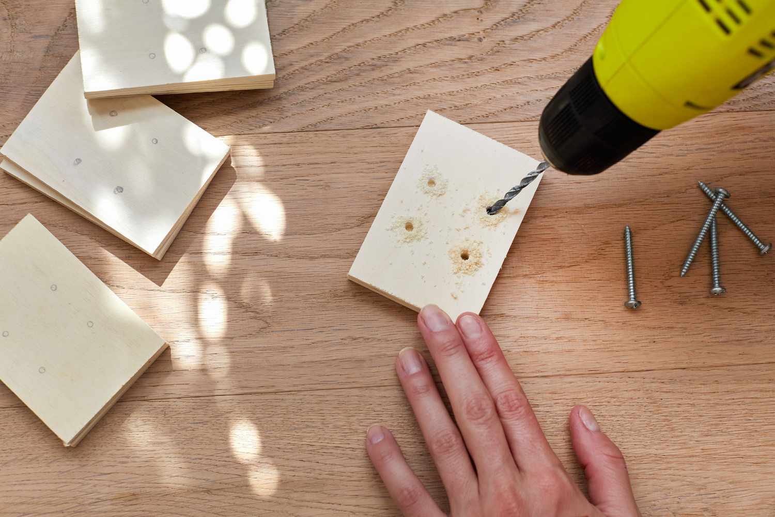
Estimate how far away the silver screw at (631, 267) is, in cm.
48.3
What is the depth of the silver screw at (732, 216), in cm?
48.8
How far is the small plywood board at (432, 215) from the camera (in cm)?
48.0
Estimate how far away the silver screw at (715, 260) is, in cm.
48.4
